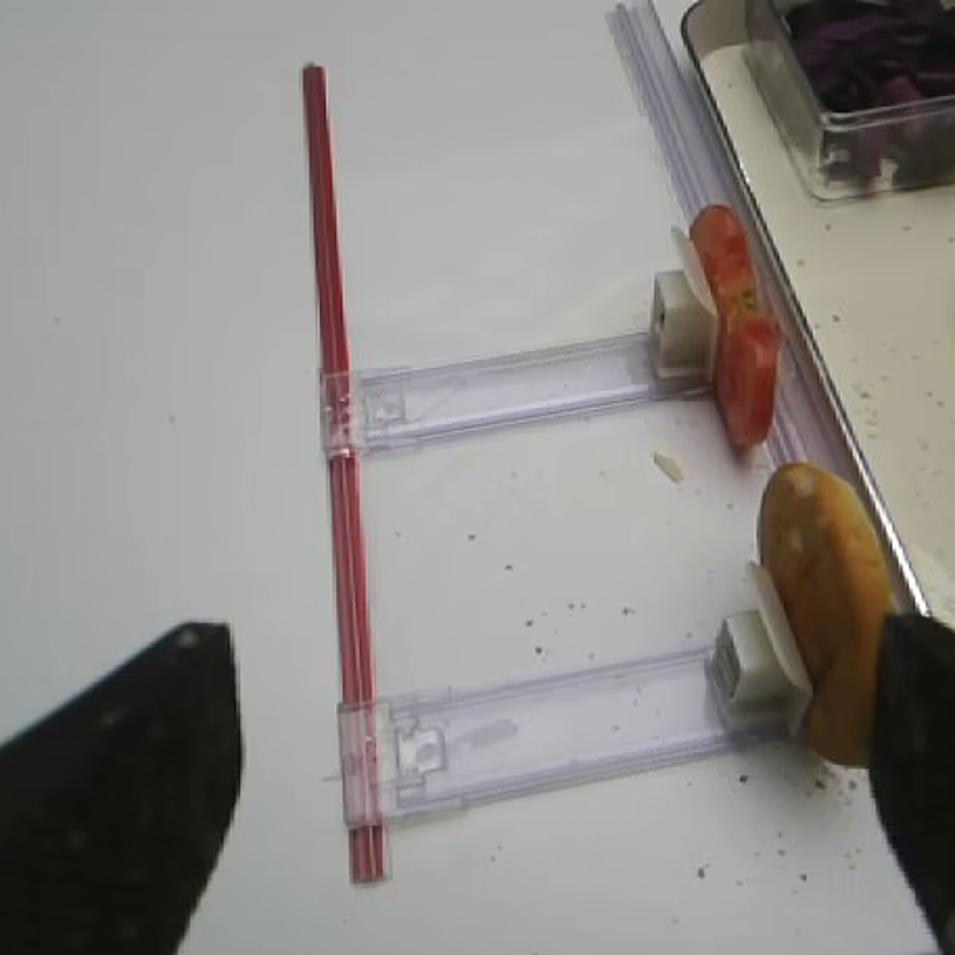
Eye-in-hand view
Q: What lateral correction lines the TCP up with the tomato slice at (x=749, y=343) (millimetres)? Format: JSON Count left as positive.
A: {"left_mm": -69}
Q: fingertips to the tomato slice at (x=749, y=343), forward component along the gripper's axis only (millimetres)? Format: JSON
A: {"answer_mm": 237}
